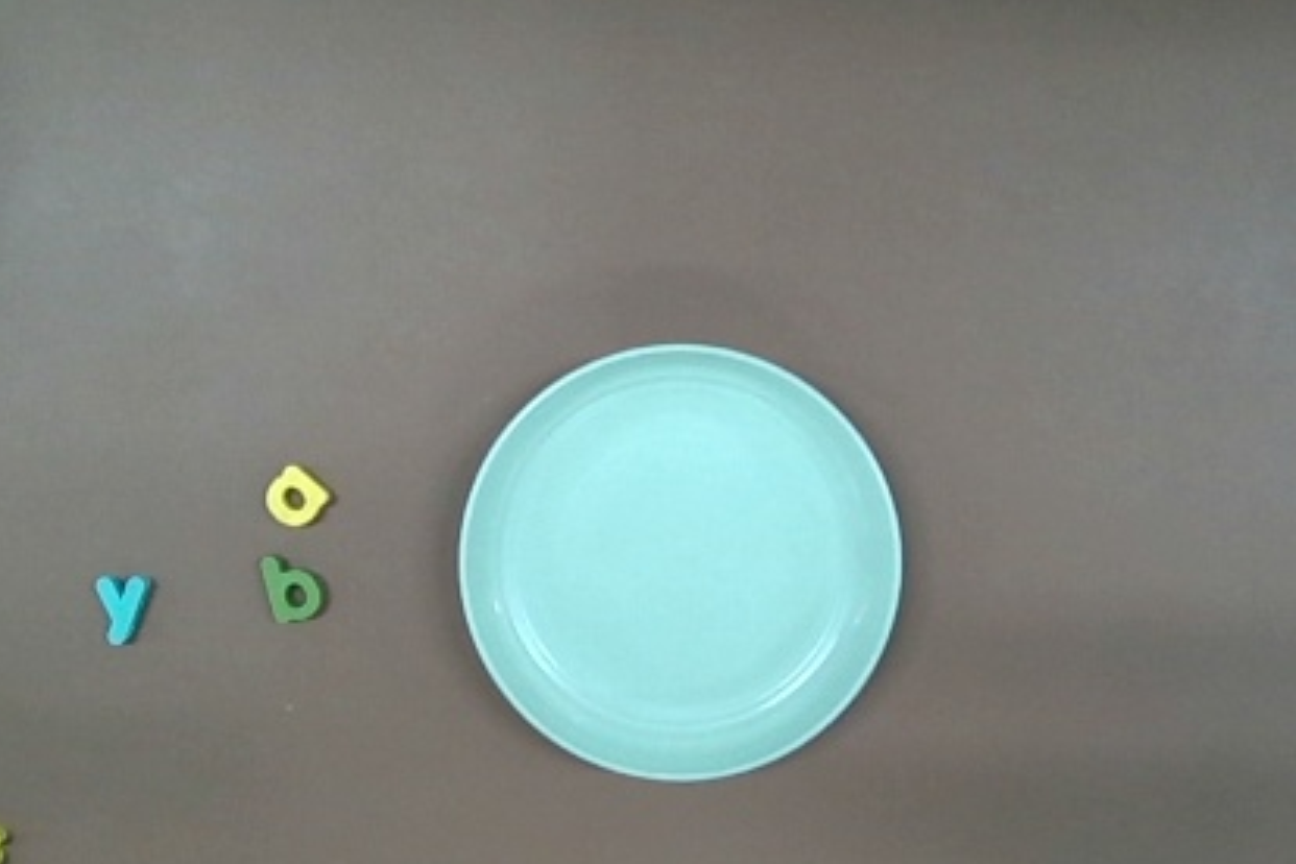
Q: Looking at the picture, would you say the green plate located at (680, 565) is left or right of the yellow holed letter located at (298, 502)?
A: right
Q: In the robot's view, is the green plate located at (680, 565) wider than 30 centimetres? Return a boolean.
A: False
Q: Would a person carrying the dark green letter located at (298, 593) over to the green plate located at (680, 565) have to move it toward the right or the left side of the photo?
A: right
